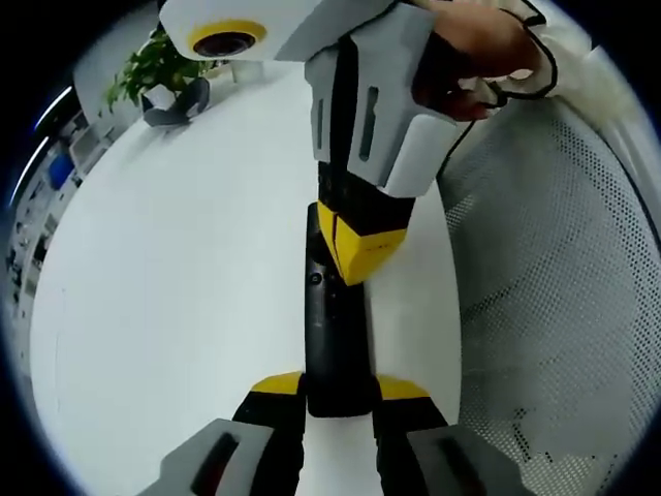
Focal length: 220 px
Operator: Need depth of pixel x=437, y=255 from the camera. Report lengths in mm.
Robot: approx. 155 mm
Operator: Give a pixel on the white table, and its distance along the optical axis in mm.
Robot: x=165, y=269, 153 mm
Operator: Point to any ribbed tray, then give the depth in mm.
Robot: no ribbed tray in this image
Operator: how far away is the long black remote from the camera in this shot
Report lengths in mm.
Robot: approx. 109 mm
